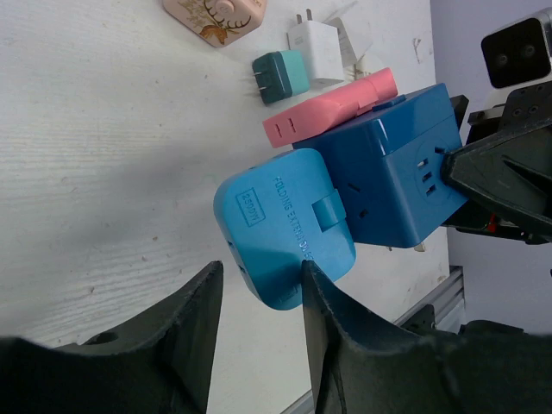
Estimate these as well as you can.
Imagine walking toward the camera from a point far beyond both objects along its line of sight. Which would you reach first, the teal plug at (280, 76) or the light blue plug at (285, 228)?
The teal plug
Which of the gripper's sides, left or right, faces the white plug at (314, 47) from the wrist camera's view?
Right
